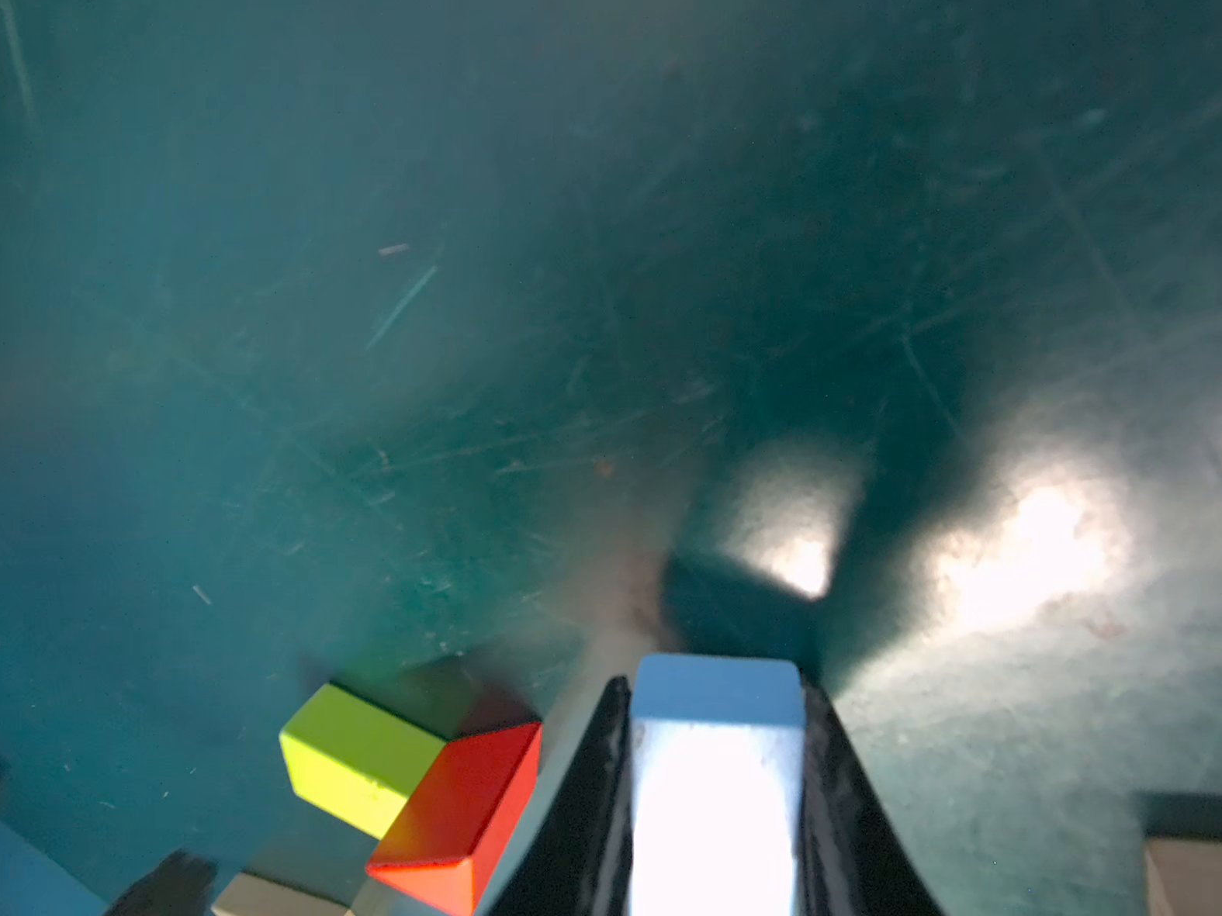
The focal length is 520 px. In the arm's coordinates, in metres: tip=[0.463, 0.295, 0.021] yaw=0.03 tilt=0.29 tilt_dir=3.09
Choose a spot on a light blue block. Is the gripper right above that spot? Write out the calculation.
Light blue block: at (716, 710)
Where the gripper would land: (715, 741)
Gap right in the image ~ 0.002 m
Gap up in the image ~ 0.017 m
Image right, in the arm's axes = (cos(yaw), sin(yaw)) = (cos(0.03), sin(0.03)) = (1.000, 0.030)
Image up, in the arm's axes = (-sin(yaw), cos(yaw)) = (-0.030, 1.000)
Move = gap right * image right + gap up * image up = 0.002 * (1.000, 0.030) + 0.017 * (-0.030, 1.000) = (0.001, 0.017) m
Goal = tip + move = (0.463, 0.295) + (0.001, 0.017) = (0.464, 0.312) m
Length of the move = sqrt(0.001**2 + 0.017**2) = 0.017 m
Lined up (within 0.02 m)? 0.017 < 0.02, so yes
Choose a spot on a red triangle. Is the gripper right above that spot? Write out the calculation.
Red triangle: at (437, 855)
Where the gripper would land: (715, 741)
Gap right in the image ~ -0.053 m
Gap up in the image ~ -0.031 m
Image right, in the arm's axes = (cos(yaw), sin(yaw)) = (cos(0.03), sin(0.03)) = (1.000, 0.030)
Image up, in the arm's axes = (-sin(yaw), cos(yaw)) = (-0.030, 1.000)
Move = gap right * image right + gap up * image up = -0.053 * (1.000, 0.030) + (-0.031) * (-0.030, 1.000) = (-0.052, -0.033) m
Goal = tip + move = (0.463, 0.295) + (-0.052, -0.033) = (0.411, 0.262) m
Length of the move = sqrt((-0.052)**2 + (-0.033)**2) = 0.062 m
Lined up (within 0.02 m)? 0.062 >= 0.02, so no
